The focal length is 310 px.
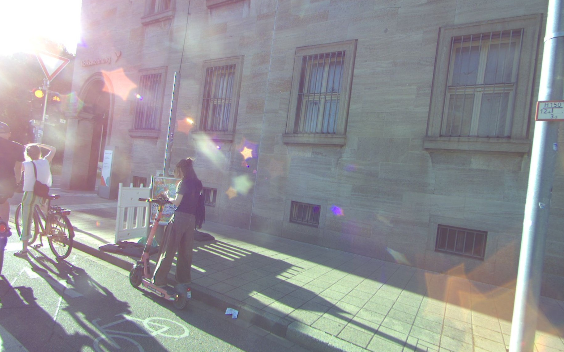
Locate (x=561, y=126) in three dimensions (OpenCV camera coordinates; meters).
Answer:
(2.81, -0.48, 3.14)

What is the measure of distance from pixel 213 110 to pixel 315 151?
373 centimetres

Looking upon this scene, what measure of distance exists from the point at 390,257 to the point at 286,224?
2619 millimetres

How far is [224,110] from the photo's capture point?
9153 millimetres

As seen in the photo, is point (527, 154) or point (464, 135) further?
point (464, 135)

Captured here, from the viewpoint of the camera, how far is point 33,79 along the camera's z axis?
34657 millimetres

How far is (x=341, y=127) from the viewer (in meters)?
7.23

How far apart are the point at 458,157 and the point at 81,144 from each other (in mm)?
14740

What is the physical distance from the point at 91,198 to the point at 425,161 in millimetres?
11433

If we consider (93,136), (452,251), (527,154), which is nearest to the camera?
(527,154)

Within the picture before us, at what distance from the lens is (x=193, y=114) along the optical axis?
32.3 feet

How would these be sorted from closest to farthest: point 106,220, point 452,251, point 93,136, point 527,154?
point 527,154
point 452,251
point 106,220
point 93,136

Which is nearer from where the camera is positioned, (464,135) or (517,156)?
(517,156)

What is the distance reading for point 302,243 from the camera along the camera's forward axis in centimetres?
743

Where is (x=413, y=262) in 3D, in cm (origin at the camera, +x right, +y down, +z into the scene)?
(267, 170, 619)

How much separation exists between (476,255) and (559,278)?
3.89ft

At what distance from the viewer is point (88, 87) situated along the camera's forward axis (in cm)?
1335

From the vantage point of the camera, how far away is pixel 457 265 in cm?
582

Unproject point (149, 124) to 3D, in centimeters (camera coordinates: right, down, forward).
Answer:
(-494, -184, 1138)

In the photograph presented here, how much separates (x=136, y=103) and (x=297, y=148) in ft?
23.3

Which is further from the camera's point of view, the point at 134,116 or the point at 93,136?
the point at 93,136

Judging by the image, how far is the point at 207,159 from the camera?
935cm

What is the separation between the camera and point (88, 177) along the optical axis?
14.3 meters
